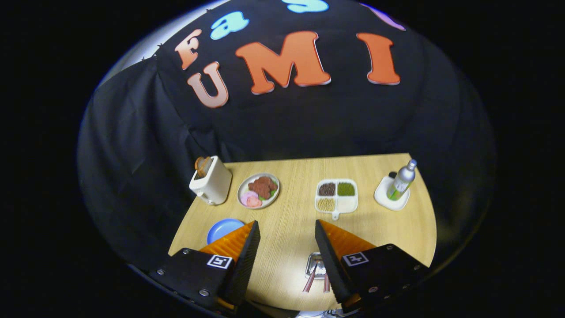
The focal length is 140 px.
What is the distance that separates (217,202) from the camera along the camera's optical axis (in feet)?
1.90

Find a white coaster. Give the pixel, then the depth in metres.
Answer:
(383, 193), 0.416 metres

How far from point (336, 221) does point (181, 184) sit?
3.702ft

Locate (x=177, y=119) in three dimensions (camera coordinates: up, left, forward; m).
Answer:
(0.395, 0.827, 0.818)

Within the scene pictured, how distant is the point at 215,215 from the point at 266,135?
1.718 ft

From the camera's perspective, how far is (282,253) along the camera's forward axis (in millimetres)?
366

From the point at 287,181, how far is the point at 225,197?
295mm

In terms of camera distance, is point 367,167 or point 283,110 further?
point 283,110

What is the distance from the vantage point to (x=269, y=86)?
20.35 inches

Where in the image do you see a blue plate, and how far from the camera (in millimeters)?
[223,229], 471 millimeters

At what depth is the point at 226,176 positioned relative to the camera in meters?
0.67

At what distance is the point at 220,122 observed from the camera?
0.77 meters

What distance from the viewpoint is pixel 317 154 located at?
75.5 cm

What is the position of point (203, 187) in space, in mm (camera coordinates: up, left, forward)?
(-102, 330, 505)

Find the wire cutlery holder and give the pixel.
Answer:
[314,263]

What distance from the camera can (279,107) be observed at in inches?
23.49

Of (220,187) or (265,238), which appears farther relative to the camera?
(220,187)

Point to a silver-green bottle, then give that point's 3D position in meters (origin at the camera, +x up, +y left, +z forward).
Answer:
[402,179], at (-0.046, -0.324, 0.308)

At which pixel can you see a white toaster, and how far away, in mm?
(211, 185), 532 mm

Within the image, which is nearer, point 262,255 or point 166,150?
point 262,255

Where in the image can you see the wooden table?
(286,247)

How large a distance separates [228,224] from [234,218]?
0.04m

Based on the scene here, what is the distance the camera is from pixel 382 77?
0.34 m
